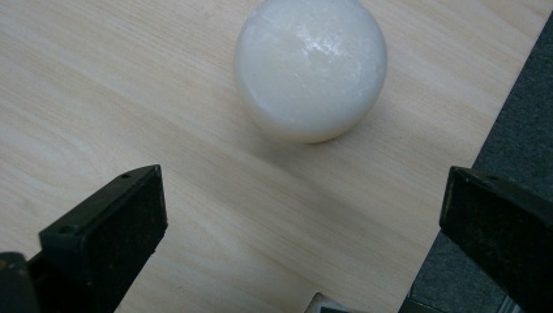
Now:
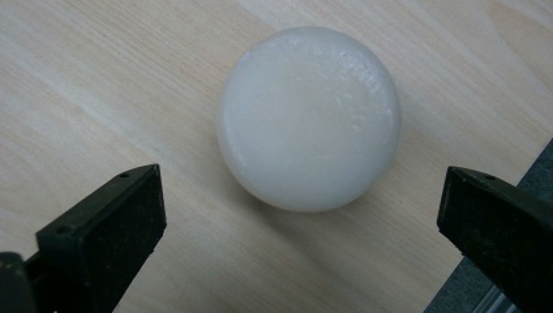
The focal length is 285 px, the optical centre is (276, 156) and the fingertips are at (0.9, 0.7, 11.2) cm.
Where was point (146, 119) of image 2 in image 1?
[170, 93]
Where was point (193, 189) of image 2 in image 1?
[217, 148]
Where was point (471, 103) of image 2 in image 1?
[448, 46]
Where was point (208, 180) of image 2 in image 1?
[229, 138]
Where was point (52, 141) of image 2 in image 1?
[92, 122]
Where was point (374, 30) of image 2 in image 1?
out of view
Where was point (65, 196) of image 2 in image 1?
[106, 168]
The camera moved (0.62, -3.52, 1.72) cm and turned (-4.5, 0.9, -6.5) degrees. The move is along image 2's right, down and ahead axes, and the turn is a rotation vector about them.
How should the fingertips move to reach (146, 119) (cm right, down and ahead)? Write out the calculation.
In image 1: (170, 93)
Lens distortion: small
Without the rotation = (170, 93) rotated by (4.5, -0.9, 6.5) degrees = (172, 56)
Shift in y = 56 − 119 = -63 px
Pixels from centre = 56 − 156 = -100 px
Depth = (focal length × move down − pixels from centre × move ahead) ÷ shift = (285 × (-3.52) − (-100) × 1.72) ÷ (-63) = (-1003.2 − (-172)) ÷ (-63) = -831.2 ÷ (-63) = 13.2 cm
Right of the camera = (x − centre x) × depth ÷ focal length = (146 − 276) × 13.2 ÷ 285 = -6.0 cm
Down from the camera = (y − centre y) × depth ÷ focal length = (119 − 156) × 13.2 ÷ 285 = -1.7 cm
Offset = (right, down, depth) − fingertips = (-6.0, -1.7, 13.2) − (0.9, 0.7, 11.2) = (-6.9, -2.4, 2.0) cm
If I closed now, would that point be between the fingertips? no
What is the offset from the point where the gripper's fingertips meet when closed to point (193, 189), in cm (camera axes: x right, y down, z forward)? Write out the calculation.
In image 1: (217, 148)
Lens distortion: small
Without the rotation = (217, 148) rotated by (4.5, -0.9, 6.5) degrees = (215, 119)
Shift in y = 119 − 189 = -70 px
Pixels from centre = 119 − 156 = -37 px
Depth = (focal length × move down − pixels from centre × move ahead) ÷ shift = (285 × (-3.52) − (-37) × 1.72) ÷ (-70) = (-1003.2 − (-63.64)) ÷ (-70) = -939.56 ÷ (-70) = 13.4 cm
Right of the camera = (x − centre x) × depth ÷ focal length = (193 − 276) × 13.4 ÷ 285 = -3.9 cm
Down from the camera = (y − centre y) × depth ÷ focal length = (189 − 156) × 13.4 ÷ 285 = 1.6 cm
Offset = (right, down, depth) − fingertips = (-3.9, 1.6, 13.4) − (0.9, 0.7, 11.2) = (-4.8, 0.9, 2.2) cm
If I closed now, would that point be between the fingertips? no
